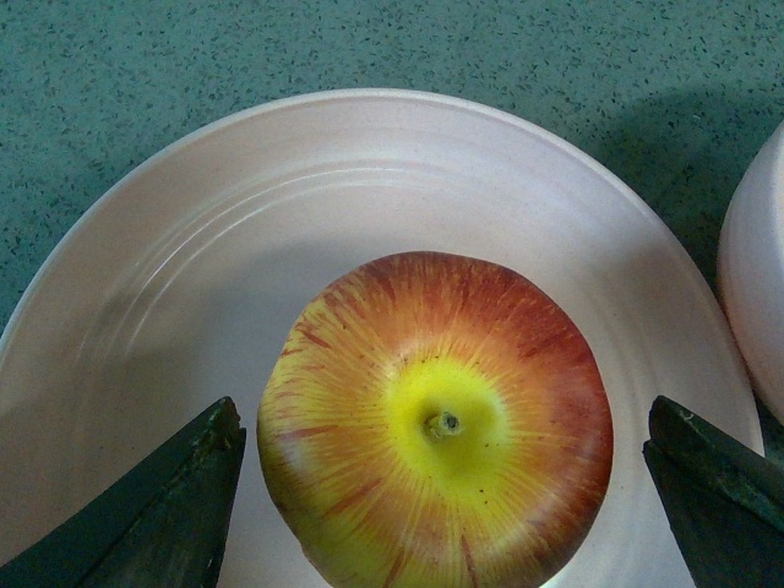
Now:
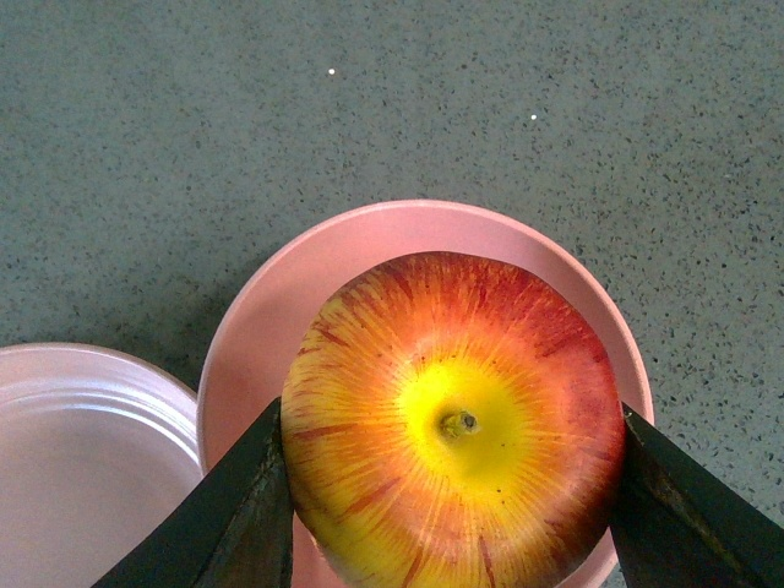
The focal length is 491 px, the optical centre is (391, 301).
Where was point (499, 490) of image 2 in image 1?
moved
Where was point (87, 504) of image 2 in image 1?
hidden
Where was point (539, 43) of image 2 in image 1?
out of view
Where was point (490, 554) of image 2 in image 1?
moved
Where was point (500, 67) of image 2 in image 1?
out of view
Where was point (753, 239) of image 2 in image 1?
out of view
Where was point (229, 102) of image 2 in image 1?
out of view
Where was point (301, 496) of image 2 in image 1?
on the gripper
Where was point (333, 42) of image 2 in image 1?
out of view
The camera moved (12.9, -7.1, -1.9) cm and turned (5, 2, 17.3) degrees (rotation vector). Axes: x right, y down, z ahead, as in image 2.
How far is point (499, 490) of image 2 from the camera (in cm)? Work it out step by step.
In image 1: it moved, so can't triangulate
Estimated depth ≈ 7.7 cm
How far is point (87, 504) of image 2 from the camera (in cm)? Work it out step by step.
In image 1: hidden, so can't triangulate
Estimated depth ≈ 18.3 cm
